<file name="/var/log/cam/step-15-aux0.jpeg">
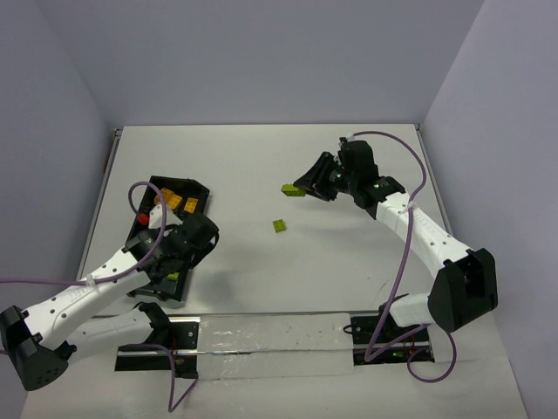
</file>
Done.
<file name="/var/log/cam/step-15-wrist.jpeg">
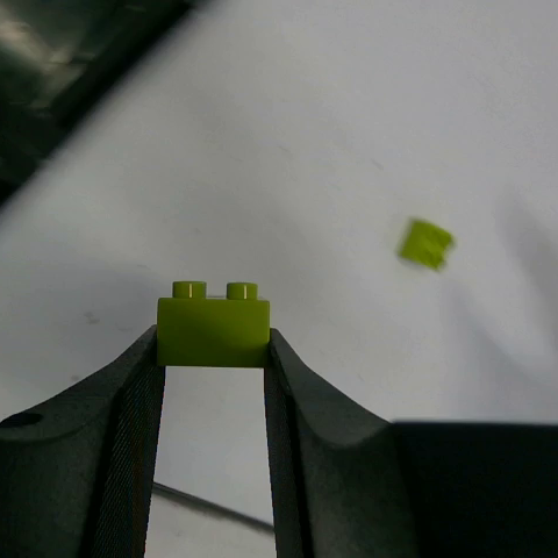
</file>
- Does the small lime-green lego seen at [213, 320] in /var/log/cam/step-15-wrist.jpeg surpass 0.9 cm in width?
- yes
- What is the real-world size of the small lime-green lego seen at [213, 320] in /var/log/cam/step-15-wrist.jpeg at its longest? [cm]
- It's 3.3 cm long.
